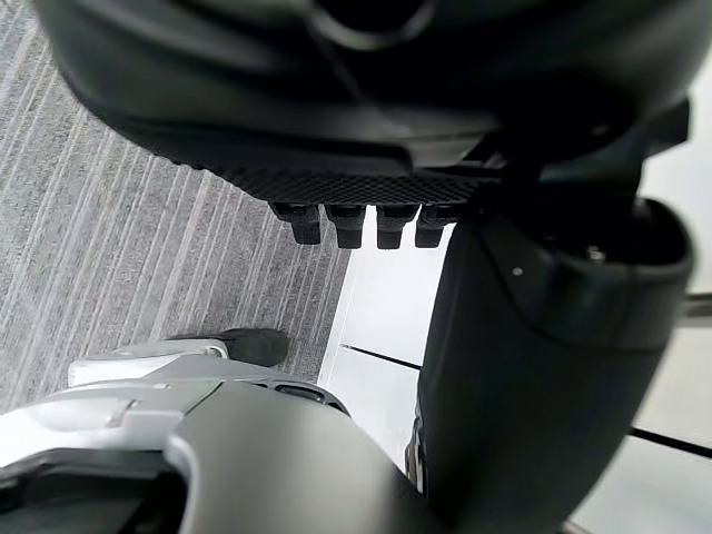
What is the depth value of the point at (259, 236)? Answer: 599 millimeters
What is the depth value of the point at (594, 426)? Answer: 51 millimeters
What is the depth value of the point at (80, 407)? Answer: 68 millimeters
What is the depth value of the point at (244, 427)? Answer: 64 millimeters
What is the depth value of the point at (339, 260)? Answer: 647 millimeters
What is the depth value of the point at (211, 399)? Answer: 70 millimeters
